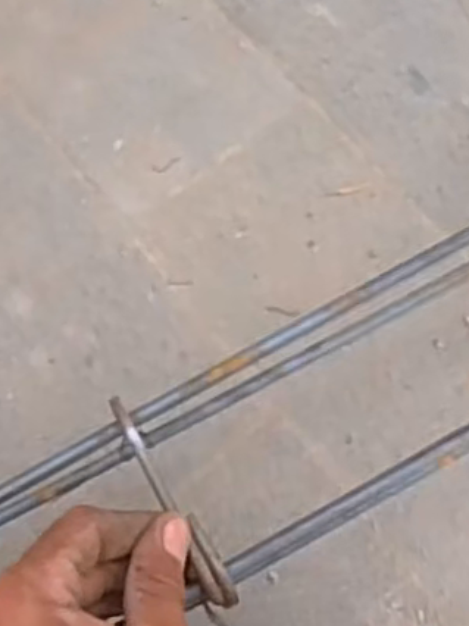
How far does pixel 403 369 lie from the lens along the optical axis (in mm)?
554

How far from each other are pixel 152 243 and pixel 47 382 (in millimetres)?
107

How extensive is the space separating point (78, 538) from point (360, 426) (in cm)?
23.8

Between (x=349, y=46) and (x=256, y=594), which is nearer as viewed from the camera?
(x=256, y=594)

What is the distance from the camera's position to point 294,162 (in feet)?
1.939

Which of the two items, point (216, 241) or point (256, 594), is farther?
point (216, 241)

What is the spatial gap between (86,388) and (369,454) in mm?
169

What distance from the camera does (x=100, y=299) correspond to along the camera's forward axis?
563mm

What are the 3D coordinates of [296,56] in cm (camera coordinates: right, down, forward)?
(4.2, -17.6, 61.6)

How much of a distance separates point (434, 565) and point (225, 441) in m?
0.131

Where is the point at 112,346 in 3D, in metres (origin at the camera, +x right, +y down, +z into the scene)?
(-0.074, 0.020, 0.554)

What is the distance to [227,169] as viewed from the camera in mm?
589

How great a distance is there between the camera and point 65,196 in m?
0.582

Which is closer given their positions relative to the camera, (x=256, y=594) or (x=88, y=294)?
(x=256, y=594)

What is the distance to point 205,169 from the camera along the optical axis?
58.7 cm

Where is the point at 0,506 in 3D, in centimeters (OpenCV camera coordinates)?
(-10.7, 8.8, 42.4)

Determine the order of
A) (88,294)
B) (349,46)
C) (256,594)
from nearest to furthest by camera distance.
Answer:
1. (256,594)
2. (88,294)
3. (349,46)

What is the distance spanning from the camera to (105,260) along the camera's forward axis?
1.872ft

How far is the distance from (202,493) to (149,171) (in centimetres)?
20.5

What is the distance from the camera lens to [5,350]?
552 millimetres

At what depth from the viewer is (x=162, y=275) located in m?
0.569

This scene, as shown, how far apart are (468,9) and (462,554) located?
364 millimetres

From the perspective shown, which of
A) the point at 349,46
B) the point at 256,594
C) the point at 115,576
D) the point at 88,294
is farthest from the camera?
the point at 349,46
